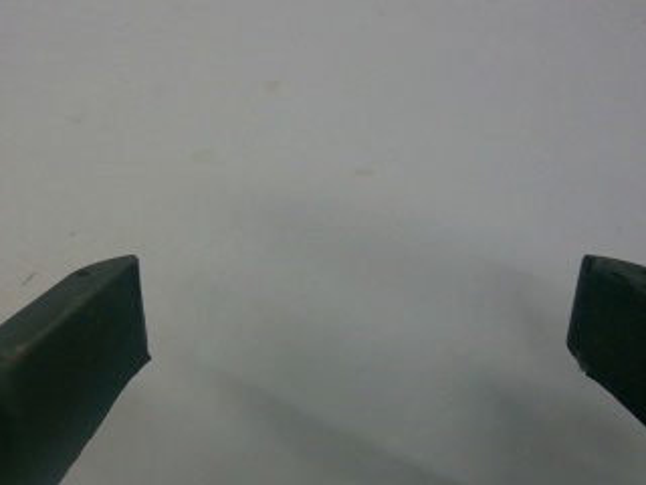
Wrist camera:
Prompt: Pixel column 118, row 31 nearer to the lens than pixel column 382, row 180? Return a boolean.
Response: False

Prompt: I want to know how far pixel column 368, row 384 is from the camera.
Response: 116 millimetres.

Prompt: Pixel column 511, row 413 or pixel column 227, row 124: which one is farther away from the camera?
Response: Pixel column 227, row 124.

